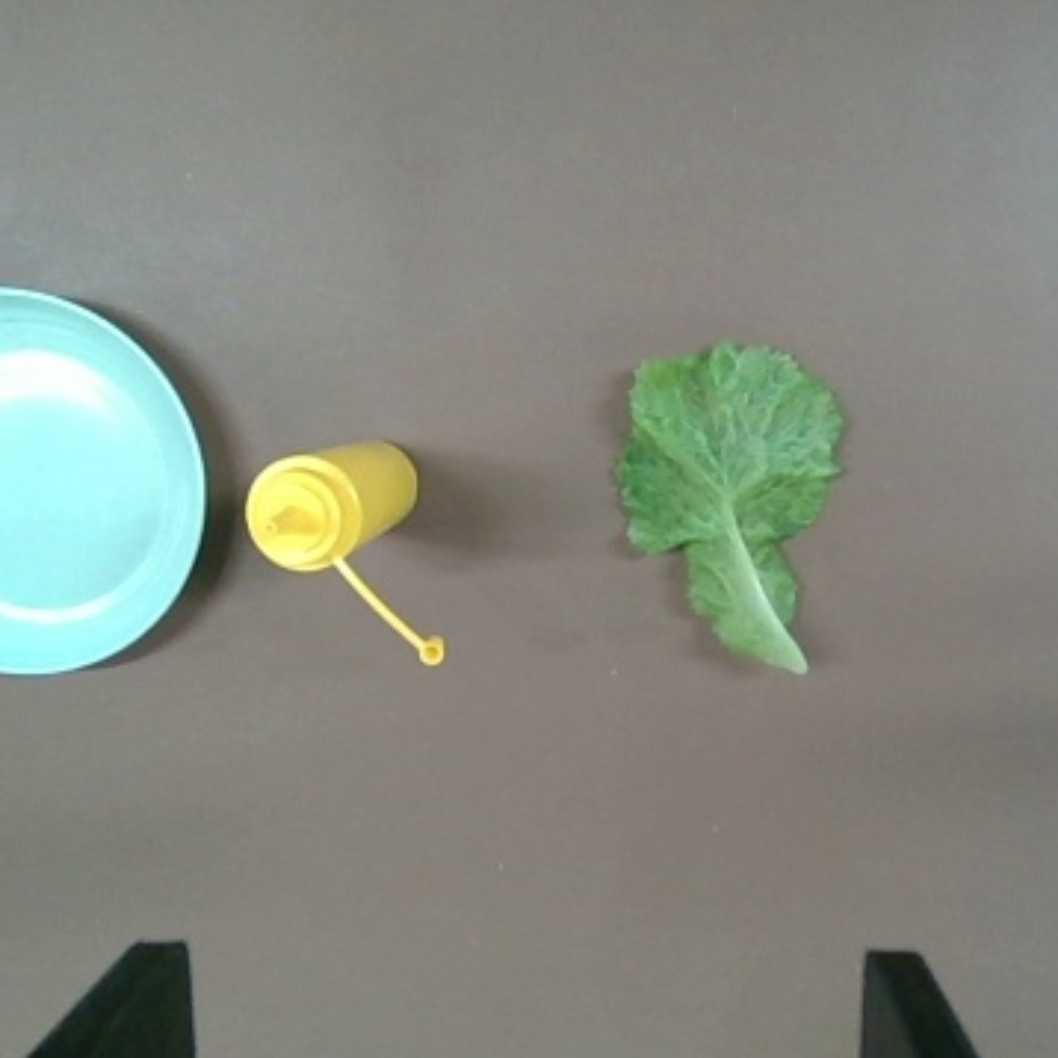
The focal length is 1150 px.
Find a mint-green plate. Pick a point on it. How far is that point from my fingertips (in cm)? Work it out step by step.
Where the fingertips would meet: at (537, 977), depth ~ 16.4 cm
Mint-green plate: at (10, 465), depth ~ 60.0 cm
Ahead = object depth - fingertip depth = 60.0 - 16.4 = 43.6 cm
Right of the fingertips ~ -30.7 cm
Down from the fingertips ~ -11.0 cm
Distance = sqrt(ahead**2 + right**2 + down**2) = sqrt(43.6**2 + (-30.7)**2 + (-11.0)**2) = 54.4 cm
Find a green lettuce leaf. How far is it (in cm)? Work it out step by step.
Pixel: (728, 465)
Edge pixels: (704, 615), (748, 346)
Apparent size = sqrt((748 - 704)**2 + (615 - 346)**2) = 273 px
Actual size ~ 14.0 cm
Depth = focal length * actual size / apparent size = 1150 * 14.0 / 273 = 59.0 cm
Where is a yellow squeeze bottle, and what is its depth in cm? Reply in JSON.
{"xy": [326, 503], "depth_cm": 45.6}
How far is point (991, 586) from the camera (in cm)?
61.3
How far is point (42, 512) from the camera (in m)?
0.604
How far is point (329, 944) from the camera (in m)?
0.652
